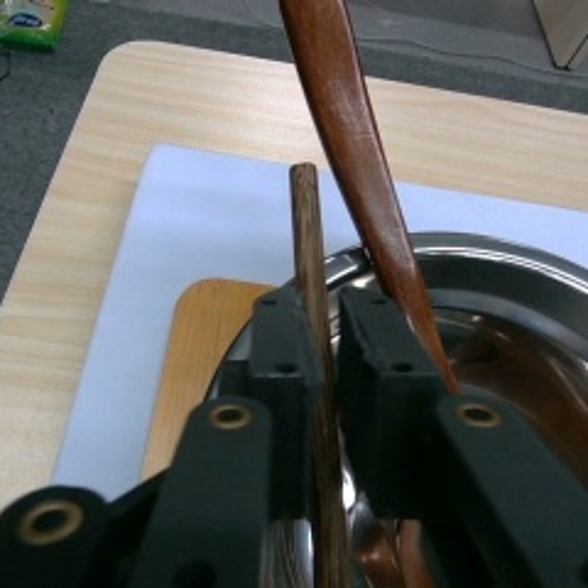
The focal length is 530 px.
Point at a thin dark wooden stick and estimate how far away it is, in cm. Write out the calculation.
Position in the image: (317, 25)
Opposite edges: (347, 202), (394, 188)
Size in the image = √((394 - 347)² + (202 - 188)²) = 49 px
Physical size ≈ 1.0 cm
Distance from the camera = focal length · physical size / size in the image = 530 · 1.0 / 49 = 10.8 cm
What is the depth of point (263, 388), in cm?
7.7
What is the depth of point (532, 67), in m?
1.49
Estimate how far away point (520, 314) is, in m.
0.13
